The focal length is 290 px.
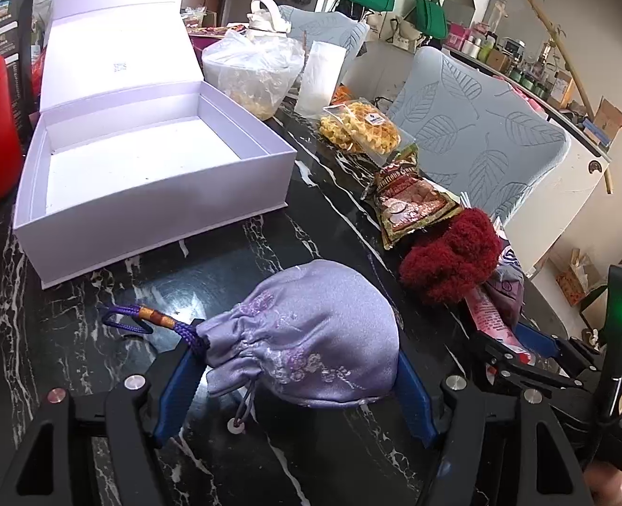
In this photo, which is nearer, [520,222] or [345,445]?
[345,445]

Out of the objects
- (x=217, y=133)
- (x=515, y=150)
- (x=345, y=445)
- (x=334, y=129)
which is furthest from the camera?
(x=515, y=150)

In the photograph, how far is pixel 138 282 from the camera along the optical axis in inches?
6.84

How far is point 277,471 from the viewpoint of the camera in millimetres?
121

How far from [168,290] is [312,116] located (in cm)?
37.1

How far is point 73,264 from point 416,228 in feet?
0.910

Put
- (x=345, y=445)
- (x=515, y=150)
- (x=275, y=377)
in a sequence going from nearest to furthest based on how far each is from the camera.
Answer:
1. (x=275, y=377)
2. (x=345, y=445)
3. (x=515, y=150)

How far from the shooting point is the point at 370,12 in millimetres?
1483

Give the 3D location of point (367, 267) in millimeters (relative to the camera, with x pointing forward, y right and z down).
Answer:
(241, 48, 12)

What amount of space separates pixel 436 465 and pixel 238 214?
8.76 inches

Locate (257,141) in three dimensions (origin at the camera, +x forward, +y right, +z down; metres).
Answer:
(0.265, -0.051, -0.109)

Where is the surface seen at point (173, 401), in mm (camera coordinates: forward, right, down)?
(70, -40, 44)

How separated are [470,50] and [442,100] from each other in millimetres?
1214

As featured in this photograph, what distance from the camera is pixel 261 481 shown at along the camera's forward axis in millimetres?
116

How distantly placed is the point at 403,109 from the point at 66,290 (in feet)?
2.455

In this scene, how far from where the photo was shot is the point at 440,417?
6.6 cm

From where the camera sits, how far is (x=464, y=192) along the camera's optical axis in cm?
55.7

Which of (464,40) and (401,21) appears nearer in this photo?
(464,40)

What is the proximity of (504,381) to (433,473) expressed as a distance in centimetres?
13.2

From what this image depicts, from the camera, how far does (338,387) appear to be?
89 mm

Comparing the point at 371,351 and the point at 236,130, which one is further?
the point at 236,130

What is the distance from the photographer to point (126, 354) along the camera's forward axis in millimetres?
140

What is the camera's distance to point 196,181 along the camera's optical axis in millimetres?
183
